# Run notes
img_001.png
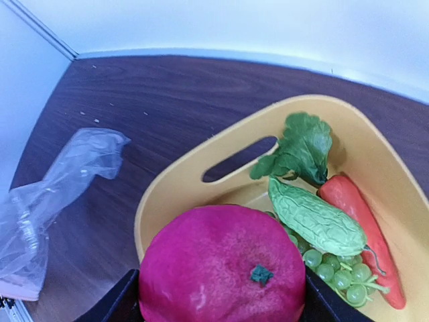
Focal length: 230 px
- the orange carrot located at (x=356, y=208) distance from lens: 19.1 cm
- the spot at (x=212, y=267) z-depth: 6.9 cm
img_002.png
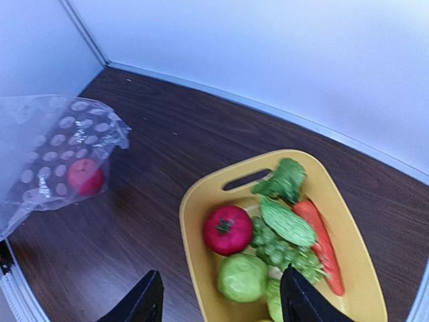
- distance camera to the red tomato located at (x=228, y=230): 32.3 cm
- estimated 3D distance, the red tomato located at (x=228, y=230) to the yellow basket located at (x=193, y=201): 6.7 cm
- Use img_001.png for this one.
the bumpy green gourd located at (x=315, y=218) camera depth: 18.2 cm
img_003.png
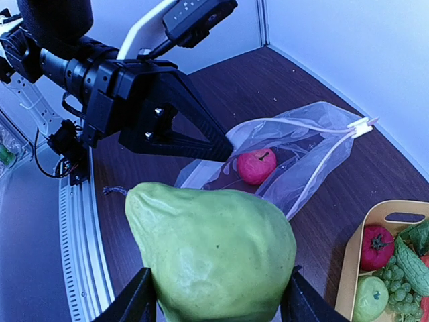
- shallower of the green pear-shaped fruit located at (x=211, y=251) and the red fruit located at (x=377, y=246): The green pear-shaped fruit
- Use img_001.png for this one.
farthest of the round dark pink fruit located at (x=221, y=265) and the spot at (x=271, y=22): The spot at (x=271, y=22)
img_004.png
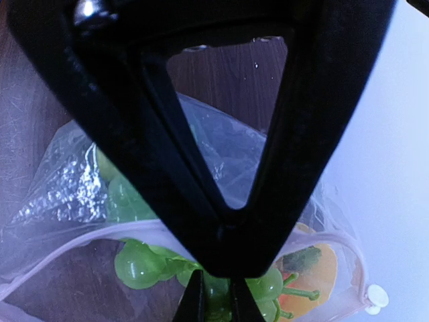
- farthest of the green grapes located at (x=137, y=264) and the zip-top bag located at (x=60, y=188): The zip-top bag
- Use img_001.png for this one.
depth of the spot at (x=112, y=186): 35.4 cm
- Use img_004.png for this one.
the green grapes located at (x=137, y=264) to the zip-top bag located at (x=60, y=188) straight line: 21.7 cm
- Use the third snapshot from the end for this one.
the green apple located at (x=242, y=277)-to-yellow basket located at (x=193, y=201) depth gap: 4.3 cm
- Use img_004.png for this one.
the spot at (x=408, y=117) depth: 36.1 cm
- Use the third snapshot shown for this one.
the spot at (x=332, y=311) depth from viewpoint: 5.4 cm
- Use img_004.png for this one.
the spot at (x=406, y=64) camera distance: 34.7 cm
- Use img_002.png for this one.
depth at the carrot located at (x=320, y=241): 30.9 cm
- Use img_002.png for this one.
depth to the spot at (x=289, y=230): 30.3 cm
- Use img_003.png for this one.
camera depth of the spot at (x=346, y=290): 24.0 cm
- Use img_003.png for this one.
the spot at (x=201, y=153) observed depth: 17.5 cm
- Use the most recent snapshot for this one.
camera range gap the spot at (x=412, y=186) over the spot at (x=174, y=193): 31.3 cm
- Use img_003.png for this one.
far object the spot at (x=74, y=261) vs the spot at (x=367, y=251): The spot at (x=74, y=261)
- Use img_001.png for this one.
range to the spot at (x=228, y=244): 7.5 cm
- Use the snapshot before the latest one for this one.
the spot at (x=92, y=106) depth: 13.6 cm
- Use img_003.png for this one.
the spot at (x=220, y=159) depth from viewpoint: 17.6 cm
